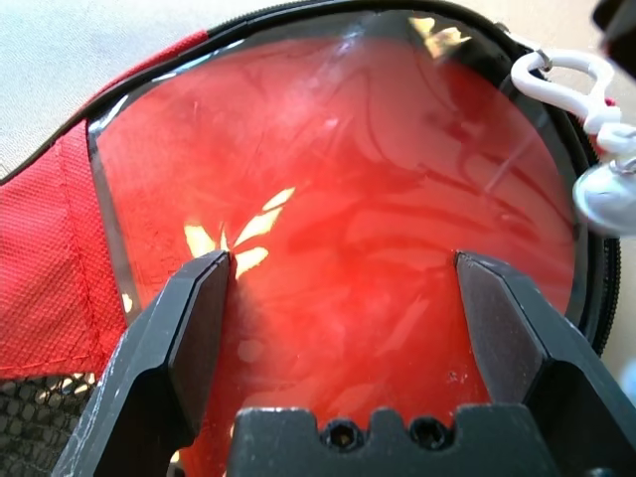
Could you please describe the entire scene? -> Two dark gripper jaws extend over a glossy, transparent panel that covers a smooth red surface and reflects bright light. The panel is bordered by a black zipper, with red woven fabric and black mesh on the left. A white clip with a rounded pale piece hangs at the upper right, and a light-coloured surface is visible in the background.
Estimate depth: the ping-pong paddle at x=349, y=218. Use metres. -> Judging by eye, the ping-pong paddle at x=349, y=218 is 0.129 metres from the camera.
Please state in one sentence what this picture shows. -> The picture shows a close-up view from above a dark gripper of a rounded red item beneath a shiny clear cover, with red fabric, black mesh and a black zipper around it.
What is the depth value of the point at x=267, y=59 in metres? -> The point at x=267, y=59 lies at roughly 0.150 metres from the camera.
